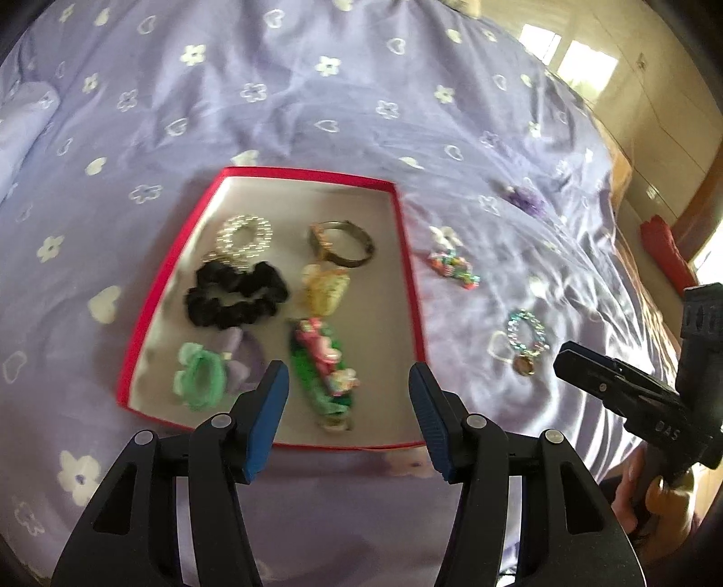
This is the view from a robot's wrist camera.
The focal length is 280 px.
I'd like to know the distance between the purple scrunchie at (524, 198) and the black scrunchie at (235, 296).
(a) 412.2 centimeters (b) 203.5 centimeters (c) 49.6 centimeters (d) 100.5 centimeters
(c)
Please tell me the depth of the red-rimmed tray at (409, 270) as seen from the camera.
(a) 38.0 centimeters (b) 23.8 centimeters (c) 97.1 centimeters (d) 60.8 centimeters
(b)
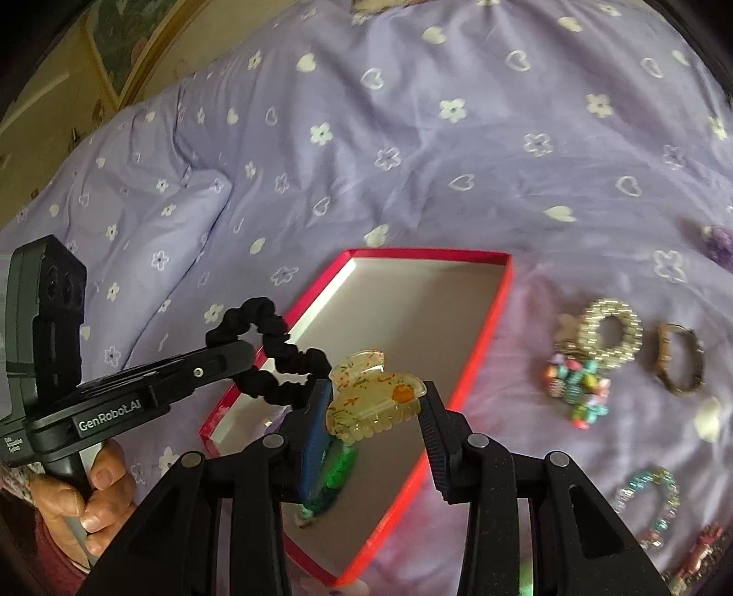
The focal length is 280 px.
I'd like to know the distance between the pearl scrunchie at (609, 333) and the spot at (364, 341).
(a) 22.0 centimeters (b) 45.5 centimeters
(a)
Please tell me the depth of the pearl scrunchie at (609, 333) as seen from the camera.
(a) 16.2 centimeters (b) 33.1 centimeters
(a)
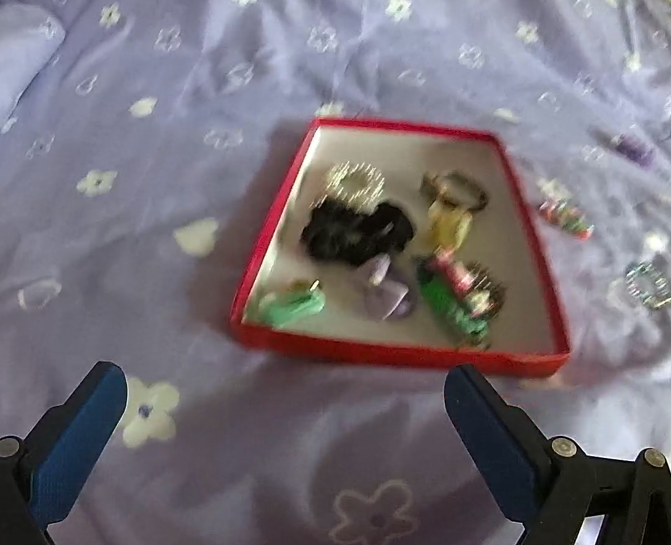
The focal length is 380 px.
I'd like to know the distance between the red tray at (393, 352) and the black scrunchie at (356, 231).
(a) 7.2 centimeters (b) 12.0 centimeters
(b)
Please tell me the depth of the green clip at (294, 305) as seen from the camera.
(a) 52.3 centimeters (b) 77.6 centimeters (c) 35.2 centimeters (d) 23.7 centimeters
(d)
